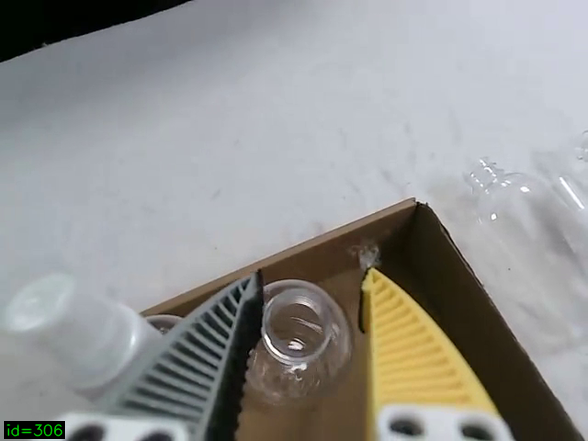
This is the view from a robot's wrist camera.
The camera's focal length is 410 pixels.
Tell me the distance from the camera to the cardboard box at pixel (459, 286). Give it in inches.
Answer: 7.5
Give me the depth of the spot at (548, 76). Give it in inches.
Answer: 12.6
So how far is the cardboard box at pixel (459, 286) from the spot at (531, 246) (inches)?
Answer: 3.5
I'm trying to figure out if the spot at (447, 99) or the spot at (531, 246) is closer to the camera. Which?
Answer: spot at (531, 246)
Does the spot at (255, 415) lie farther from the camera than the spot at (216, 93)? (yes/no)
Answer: no
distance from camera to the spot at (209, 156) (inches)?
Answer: 11.5
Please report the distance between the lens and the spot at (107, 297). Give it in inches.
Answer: 9.6
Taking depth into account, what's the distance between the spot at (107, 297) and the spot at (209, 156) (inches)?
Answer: 4.5
